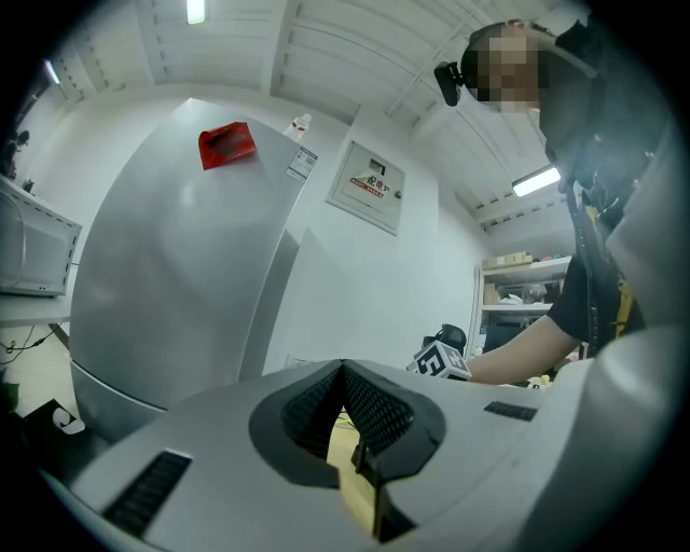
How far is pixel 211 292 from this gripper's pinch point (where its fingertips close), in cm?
36.7

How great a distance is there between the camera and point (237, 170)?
0.34m

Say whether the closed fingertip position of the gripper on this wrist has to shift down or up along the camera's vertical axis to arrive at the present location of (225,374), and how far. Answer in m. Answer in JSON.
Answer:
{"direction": "down", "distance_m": 0.187}

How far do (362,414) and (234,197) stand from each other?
18.55 inches

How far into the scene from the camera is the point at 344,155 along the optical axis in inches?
35.05

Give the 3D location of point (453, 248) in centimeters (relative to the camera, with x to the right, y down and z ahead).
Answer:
(118.4, -30.3, 156.6)

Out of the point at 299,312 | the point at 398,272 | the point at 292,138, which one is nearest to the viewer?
the point at 292,138

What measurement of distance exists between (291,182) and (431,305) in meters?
1.07

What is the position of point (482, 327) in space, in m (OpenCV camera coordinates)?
(1.619, 0.598, 1.527)

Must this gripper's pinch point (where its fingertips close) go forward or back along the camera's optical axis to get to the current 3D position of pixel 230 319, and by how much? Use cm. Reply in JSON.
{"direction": "forward", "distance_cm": 22.0}

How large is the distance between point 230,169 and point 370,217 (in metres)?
0.73

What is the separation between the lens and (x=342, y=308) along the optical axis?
78.1 cm

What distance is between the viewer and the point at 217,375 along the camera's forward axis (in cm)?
29.7

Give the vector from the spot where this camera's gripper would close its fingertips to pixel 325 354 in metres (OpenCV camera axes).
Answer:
(-0.098, 0.314, 0.612)

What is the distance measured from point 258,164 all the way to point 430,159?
5.451 ft

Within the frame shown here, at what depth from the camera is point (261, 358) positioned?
62.4 cm

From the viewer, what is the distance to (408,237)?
1.00 m

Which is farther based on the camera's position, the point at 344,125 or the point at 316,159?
the point at 344,125

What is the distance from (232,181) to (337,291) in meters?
0.60

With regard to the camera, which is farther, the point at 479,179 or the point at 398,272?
the point at 479,179

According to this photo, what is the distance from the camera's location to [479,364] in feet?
0.80

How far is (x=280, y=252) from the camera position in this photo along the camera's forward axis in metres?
0.71

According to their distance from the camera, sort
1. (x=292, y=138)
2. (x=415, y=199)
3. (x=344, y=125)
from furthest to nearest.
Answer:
(x=344, y=125) > (x=415, y=199) > (x=292, y=138)

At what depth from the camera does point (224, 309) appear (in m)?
0.32

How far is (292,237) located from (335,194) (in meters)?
0.35

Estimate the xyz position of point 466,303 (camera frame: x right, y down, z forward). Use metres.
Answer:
(1.375, 0.307, 1.575)

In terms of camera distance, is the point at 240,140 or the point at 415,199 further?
the point at 415,199
